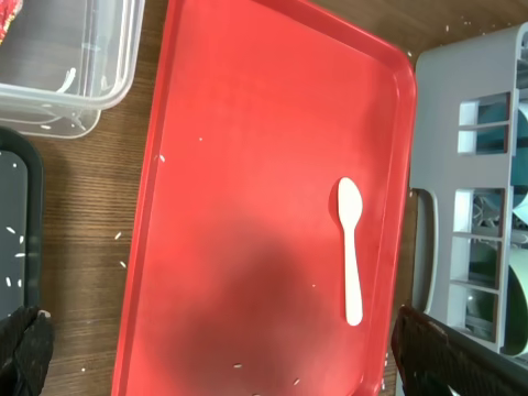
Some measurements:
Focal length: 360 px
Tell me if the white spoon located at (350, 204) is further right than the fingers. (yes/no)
Yes.
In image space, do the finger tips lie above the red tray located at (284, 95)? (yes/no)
No.
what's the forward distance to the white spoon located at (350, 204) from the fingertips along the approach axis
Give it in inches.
Looking down the gripper's axis, the fingertips are behind the white spoon located at (350, 204) by 10.3 in.
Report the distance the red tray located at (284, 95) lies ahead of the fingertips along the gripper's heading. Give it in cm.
Ignoring sideways offset, the red tray located at (284, 95) is ahead of the fingertips along the tool axis by 27.6 cm.
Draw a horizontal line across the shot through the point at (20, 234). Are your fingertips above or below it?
The fingertips appear below the point at (20, 234) in the shot.
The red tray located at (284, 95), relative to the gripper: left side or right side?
The red tray located at (284, 95) is positioned to the gripper's right.
